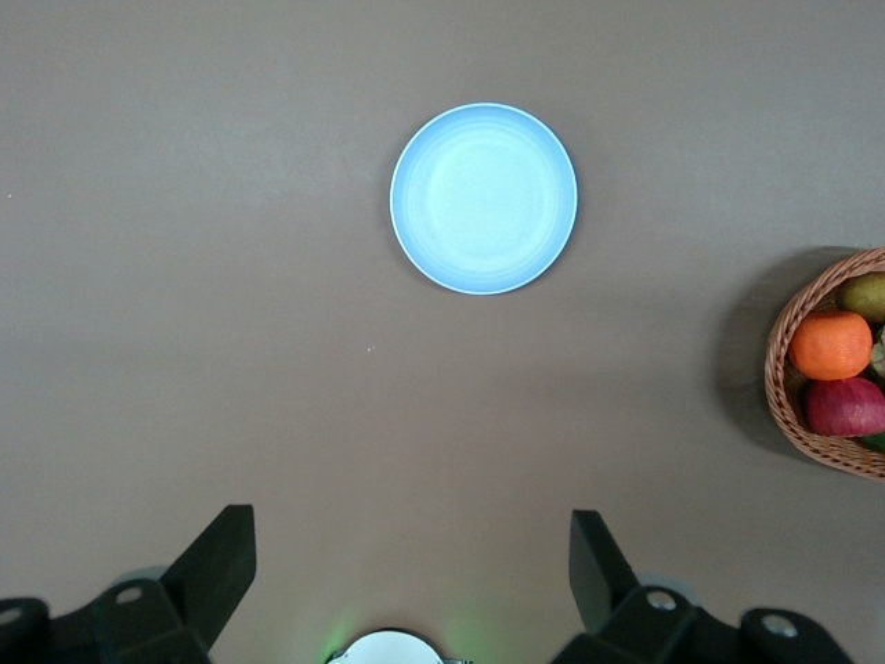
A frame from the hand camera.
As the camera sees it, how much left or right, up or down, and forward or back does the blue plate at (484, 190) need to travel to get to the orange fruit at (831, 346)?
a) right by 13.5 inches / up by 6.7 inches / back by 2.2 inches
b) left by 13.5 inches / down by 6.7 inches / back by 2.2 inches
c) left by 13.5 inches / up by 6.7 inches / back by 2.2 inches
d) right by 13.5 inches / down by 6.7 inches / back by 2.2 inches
d) right by 13.5 inches / down by 6.7 inches / back by 2.2 inches
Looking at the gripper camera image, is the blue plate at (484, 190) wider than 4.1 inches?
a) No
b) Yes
b) Yes
